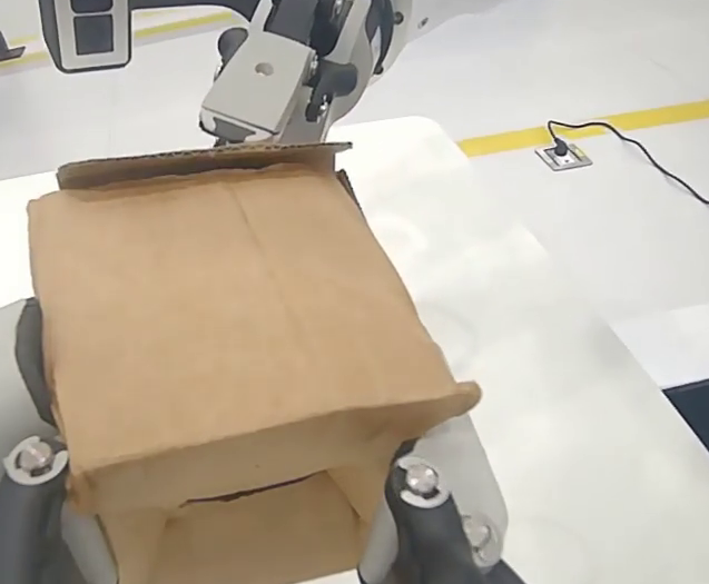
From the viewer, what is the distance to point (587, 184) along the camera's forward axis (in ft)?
5.511

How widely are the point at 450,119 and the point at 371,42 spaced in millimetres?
1786

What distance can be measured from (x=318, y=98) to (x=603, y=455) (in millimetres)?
302

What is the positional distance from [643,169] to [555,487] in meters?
1.610

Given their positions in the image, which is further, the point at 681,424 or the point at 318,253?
the point at 681,424

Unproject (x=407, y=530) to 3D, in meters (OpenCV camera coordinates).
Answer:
(0.009, 0.038, 0.086)

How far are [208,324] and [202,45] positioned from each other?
2.800 metres

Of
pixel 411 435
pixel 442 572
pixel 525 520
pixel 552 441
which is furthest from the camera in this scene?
pixel 552 441

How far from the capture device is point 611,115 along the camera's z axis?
1.959 meters

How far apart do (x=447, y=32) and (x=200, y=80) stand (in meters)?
1.075

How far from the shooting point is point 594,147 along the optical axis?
5.953 ft

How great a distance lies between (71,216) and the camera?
0.107 metres

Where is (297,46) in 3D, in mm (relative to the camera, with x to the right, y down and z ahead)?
(-20, -85, 193)

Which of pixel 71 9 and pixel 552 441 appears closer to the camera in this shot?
pixel 71 9

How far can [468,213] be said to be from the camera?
0.567m

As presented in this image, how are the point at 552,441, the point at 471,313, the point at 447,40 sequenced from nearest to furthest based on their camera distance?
the point at 552,441, the point at 471,313, the point at 447,40

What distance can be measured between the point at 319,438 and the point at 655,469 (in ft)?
1.163

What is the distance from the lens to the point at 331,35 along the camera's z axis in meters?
0.204

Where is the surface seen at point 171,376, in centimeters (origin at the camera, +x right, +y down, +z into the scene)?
(-3.0, 1.4, 8.5)

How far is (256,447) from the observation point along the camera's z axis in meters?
0.085

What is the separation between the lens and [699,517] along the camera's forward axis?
0.348 metres

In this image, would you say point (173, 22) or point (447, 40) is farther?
point (173, 22)

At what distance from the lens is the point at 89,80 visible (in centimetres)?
231.6
